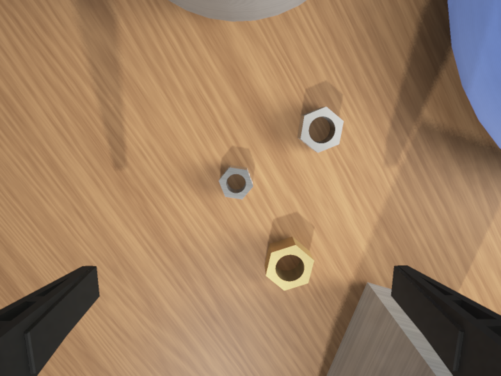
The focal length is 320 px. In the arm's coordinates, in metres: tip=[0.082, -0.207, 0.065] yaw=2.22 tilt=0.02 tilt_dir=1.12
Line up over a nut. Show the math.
Nut: pixel (293, 274)
Going straight down, the gripper lands at: (245, 243)
Gap right in the image ~ 0.023 m
Gap up in the image ~ -0.013 m
Image right, in the arm's axes = (cos(yaw), sin(yaw)) = (cos(2.22), sin(2.22)) = (-0.605, 0.797)
Image up, in the arm's axes = (-sin(yaw), cos(yaw)) = (-0.797, -0.605)
Move = gap right * image right + gap up * image up = 0.023 * (-0.605, 0.797) + (-0.013) * (-0.797, -0.605) = (-0.004, 0.026) m
Target = tip + move = (0.082, -0.207) + (-0.004, 0.026) = (0.078, -0.181) m
Distance to move = sqrt((-0.004)**2 + 0.026**2) = 0.026 m
Lined up to begin with (within 0.02 m)? 0.026 >= 0.02, so no
